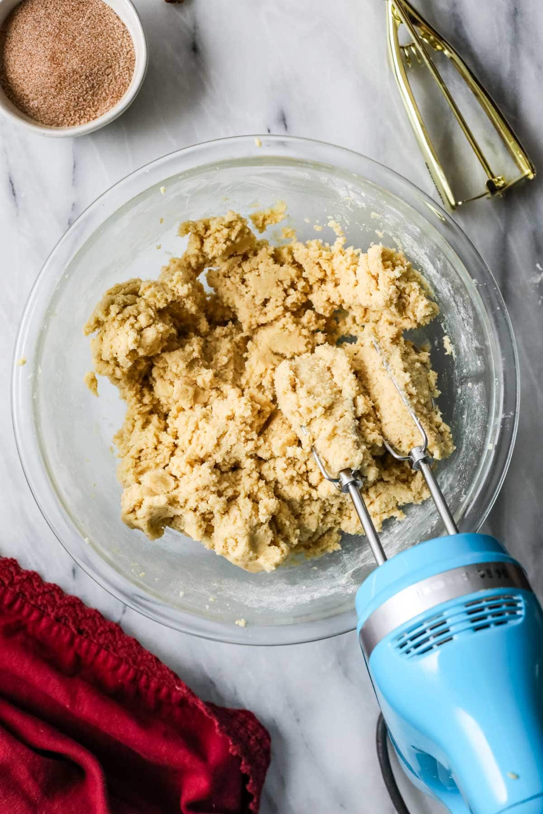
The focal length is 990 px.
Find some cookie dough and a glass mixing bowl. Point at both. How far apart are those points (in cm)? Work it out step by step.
Cookie dough: pixel (241, 381), depth ≈ 53.3 cm
Glass mixing bowl: pixel (89, 421), depth ≈ 55.7 cm
Difference in the image plane ≈ 8.9 cm
Depth difference = 55.7 - 53.3 = 2.4 cm
Straight-line distance = √(difference in the image plane² + depth difference²) = √(8.9² + 2.4²) = 9.2 cm
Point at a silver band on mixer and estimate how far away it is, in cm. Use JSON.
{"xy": [437, 596], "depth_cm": 41.5}
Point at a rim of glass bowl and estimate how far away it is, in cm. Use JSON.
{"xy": [125, 196], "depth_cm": 53.6}
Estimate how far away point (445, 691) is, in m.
0.413
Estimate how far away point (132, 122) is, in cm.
57.2
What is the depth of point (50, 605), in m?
0.574
